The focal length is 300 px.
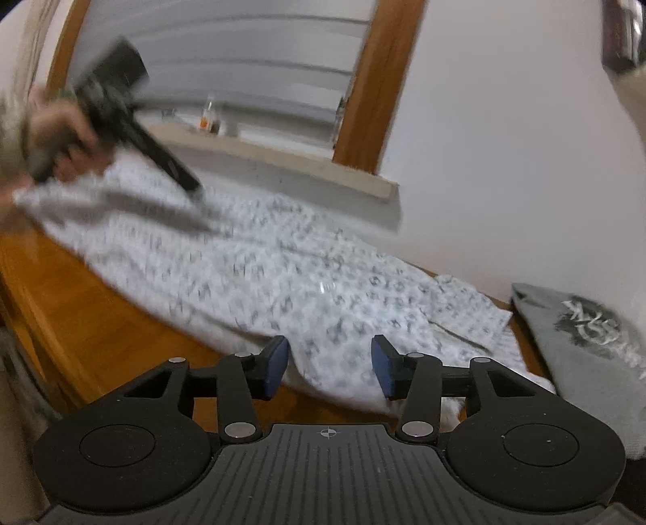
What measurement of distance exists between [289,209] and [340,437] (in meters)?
0.463

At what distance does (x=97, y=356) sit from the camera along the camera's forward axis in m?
0.154

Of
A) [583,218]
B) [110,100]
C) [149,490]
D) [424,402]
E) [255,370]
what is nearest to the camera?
[149,490]

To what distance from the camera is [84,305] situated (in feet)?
0.635

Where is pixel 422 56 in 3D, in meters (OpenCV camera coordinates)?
(0.143, -0.342, 0.371)

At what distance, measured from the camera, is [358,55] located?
1.454ft

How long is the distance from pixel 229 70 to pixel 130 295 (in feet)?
1.922

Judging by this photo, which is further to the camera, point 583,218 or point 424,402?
point 583,218

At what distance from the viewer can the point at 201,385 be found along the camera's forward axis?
0.284 ft

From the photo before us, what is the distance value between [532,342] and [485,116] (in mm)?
333

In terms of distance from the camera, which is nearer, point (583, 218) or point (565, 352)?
point (565, 352)

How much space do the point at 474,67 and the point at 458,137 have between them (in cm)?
12.6

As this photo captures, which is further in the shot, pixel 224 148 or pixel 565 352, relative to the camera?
pixel 224 148

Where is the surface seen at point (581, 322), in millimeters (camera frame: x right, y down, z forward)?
(290, 54, 261)

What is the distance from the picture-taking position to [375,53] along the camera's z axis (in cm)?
38.7

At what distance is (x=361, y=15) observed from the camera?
431 mm

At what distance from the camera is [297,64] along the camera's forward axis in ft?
1.654

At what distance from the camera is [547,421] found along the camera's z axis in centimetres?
5.2

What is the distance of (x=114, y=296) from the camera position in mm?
214

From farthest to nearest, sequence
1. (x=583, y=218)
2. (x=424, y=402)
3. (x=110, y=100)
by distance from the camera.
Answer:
(x=583, y=218) → (x=110, y=100) → (x=424, y=402)

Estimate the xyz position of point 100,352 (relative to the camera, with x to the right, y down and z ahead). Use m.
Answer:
(-0.155, 0.052, 0.158)

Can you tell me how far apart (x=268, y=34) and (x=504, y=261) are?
0.648 meters

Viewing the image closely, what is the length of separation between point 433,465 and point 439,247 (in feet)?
1.502
